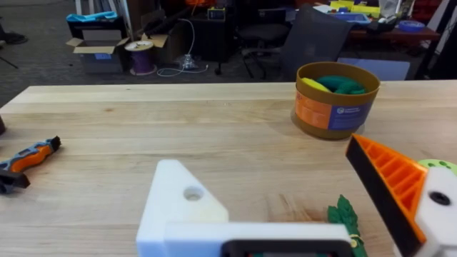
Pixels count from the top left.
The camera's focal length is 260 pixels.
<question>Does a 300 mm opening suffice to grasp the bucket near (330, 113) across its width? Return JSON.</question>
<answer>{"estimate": true}</answer>
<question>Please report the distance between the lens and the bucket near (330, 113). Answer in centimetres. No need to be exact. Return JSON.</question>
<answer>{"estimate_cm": 43}</answer>
